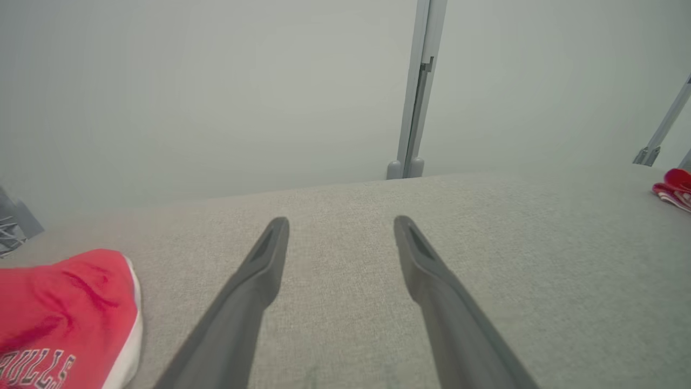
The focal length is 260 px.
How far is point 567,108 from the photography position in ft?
2.552

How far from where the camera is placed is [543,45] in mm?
657

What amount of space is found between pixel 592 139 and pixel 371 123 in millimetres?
805

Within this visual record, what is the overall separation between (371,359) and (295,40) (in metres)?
0.590

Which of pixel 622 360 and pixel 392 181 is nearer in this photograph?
pixel 622 360

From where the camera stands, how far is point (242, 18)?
1.638 ft

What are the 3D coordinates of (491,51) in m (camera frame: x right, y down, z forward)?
(0.366, -0.389, 0.643)

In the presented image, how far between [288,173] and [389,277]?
0.532m

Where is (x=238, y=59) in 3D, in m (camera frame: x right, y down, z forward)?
(-0.218, -0.305, 0.536)

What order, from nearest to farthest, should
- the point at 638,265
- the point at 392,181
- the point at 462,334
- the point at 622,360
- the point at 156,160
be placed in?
the point at 462,334
the point at 622,360
the point at 638,265
the point at 392,181
the point at 156,160

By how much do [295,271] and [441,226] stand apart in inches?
6.42

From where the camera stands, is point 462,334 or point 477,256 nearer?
point 462,334

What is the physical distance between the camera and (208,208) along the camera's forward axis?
338mm

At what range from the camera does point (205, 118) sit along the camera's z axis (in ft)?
1.914

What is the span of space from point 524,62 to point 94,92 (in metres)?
1.003

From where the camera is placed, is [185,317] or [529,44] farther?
[529,44]

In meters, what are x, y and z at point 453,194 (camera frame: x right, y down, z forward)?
(0.145, -0.017, 0.353)

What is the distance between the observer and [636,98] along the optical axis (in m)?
0.806

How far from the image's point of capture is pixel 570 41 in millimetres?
664

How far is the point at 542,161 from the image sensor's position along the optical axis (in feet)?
2.854

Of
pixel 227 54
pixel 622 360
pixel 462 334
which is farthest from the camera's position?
pixel 227 54

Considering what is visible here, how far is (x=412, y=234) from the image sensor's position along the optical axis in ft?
0.304

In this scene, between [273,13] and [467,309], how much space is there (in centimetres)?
62.3
